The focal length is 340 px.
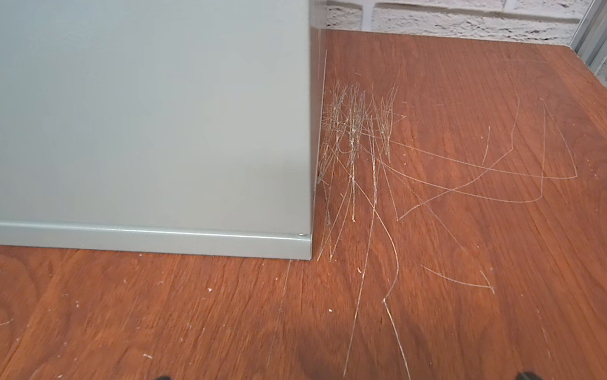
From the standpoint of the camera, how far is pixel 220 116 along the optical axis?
13.9 centimetres

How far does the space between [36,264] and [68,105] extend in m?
0.12

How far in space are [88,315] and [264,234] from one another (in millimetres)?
98

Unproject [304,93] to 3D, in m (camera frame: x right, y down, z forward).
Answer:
(0.001, -0.033, 0.127)

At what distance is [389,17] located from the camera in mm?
415

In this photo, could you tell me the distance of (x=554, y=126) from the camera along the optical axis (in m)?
0.28

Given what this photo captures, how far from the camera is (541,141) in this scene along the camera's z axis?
0.27 meters

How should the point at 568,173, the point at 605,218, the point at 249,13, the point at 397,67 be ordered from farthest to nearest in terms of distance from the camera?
the point at 397,67, the point at 568,173, the point at 605,218, the point at 249,13

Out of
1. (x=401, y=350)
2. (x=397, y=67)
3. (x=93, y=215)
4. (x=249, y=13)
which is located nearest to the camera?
(x=249, y=13)

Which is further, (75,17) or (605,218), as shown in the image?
(605,218)

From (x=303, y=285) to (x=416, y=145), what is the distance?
148 millimetres

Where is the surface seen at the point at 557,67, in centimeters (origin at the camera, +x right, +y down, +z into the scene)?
(28.6, -13.0, 35.0)

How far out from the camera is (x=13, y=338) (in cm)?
18.4

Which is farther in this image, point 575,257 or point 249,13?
point 575,257

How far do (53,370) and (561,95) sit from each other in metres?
0.44

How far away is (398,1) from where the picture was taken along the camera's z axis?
403 mm

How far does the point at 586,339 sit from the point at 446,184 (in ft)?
0.40

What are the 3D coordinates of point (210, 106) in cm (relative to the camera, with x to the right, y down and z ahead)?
(-3.5, -3.0, 13.6)

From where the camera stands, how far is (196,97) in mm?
134

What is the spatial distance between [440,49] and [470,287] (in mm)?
280

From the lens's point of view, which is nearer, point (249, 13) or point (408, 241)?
point (249, 13)

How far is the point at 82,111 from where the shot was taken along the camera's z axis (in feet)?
0.47

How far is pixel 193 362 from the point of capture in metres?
0.17
